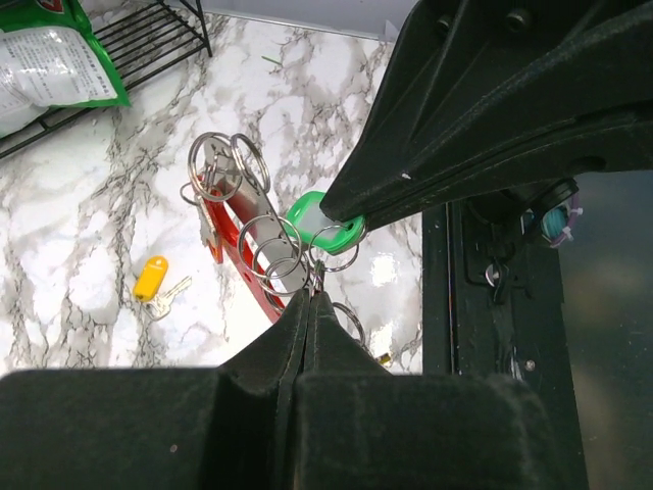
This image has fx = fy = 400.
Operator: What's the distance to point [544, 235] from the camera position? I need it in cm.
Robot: 46.6 centimeters
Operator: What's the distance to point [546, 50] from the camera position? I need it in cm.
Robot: 10.3 centimeters
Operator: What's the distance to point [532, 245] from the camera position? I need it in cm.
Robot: 46.2 centimeters
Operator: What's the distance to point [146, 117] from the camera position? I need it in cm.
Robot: 46.6 centimeters
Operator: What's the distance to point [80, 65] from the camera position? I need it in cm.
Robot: 38.4 centimeters
